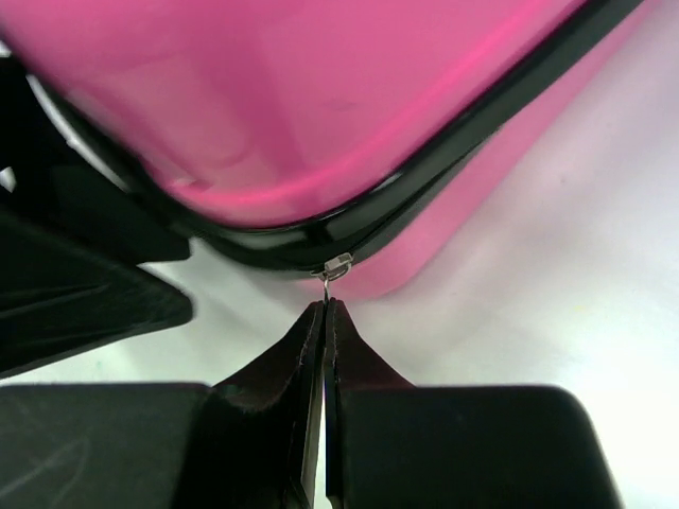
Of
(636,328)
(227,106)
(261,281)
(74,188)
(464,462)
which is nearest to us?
(464,462)

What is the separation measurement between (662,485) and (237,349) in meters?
0.232

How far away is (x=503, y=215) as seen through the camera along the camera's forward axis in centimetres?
24.2

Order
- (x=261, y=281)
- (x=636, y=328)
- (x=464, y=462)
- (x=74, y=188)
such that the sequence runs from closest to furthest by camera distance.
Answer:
(x=464, y=462)
(x=74, y=188)
(x=636, y=328)
(x=261, y=281)

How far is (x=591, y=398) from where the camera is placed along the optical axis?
0.200 m

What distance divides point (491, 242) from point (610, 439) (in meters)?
0.112

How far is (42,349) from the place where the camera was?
0.486 feet

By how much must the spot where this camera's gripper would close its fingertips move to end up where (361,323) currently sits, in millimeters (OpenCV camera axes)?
(17, 20, 102)

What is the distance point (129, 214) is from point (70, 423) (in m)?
0.133

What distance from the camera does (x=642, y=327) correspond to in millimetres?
201

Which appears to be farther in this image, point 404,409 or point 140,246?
point 140,246

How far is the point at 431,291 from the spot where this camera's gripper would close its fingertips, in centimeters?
11.0

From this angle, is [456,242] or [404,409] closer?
[404,409]

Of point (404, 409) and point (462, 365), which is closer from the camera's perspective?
point (404, 409)

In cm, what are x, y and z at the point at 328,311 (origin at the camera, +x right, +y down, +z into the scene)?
(-0.4, 1.7, 13.2)

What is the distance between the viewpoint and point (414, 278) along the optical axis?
0.249m

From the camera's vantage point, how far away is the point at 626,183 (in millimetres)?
223

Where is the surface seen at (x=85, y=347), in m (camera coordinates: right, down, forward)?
(-0.097, 0.034, 0.157)

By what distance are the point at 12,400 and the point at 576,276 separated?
0.781 ft

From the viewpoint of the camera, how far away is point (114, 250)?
0.154m

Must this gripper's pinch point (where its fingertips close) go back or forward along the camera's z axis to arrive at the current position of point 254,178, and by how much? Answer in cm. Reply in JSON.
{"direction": "back", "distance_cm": 3.3}

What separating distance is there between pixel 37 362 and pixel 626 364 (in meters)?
0.251

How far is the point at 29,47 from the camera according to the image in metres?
0.092

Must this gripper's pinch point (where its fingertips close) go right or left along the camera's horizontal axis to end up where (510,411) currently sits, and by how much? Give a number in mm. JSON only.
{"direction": "right", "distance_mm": 18}

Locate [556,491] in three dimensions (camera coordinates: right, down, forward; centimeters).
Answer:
(1.5, 1.6, 2.8)

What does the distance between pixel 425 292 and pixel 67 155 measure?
184 millimetres

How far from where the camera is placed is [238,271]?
294mm
